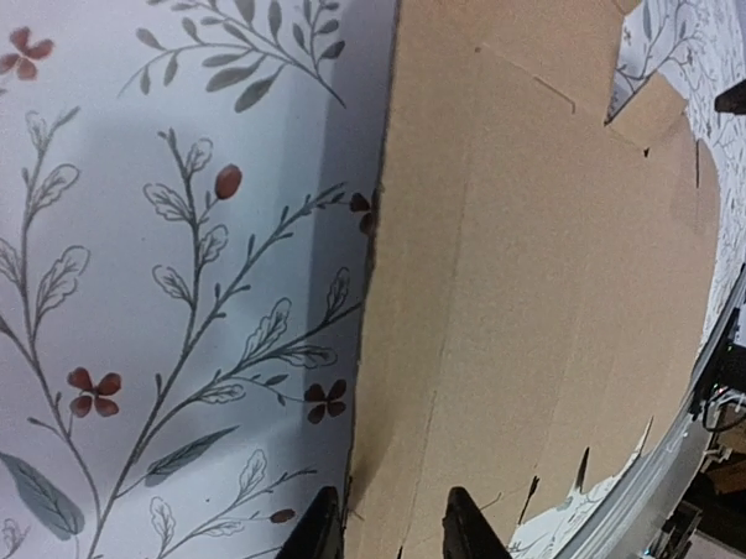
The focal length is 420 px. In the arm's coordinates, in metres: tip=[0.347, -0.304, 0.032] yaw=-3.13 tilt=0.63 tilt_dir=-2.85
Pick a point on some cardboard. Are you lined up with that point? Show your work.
Cardboard: pixel (542, 275)
Going straight down, the gripper lands at: (329, 441)
Offset right in the picture ≈ 0.091 m
Offset up in the picture ≈ 0.040 m
Picture right, in the arm's axes = (cos(yaw), sin(yaw)) = (cos(-3.13), sin(-3.13)) = (-1.000, -0.012)
Picture up, in the arm's axes = (-sin(yaw), cos(yaw)) = (0.012, -1.000)
Move = offset right · picture right + offset up · picture up = 0.091 · (-1.000, -0.012) + 0.040 · (0.012, -1.000) = (-0.091, -0.041) m
Target = tip + move = (0.347, -0.304) + (-0.091, -0.041) = (0.256, -0.345) m
Length of the move = √((-0.091)² + (-0.041)²) = 0.100 m
Lined up (within 0.02 m)? 0.100 ≥ 0.02, so no
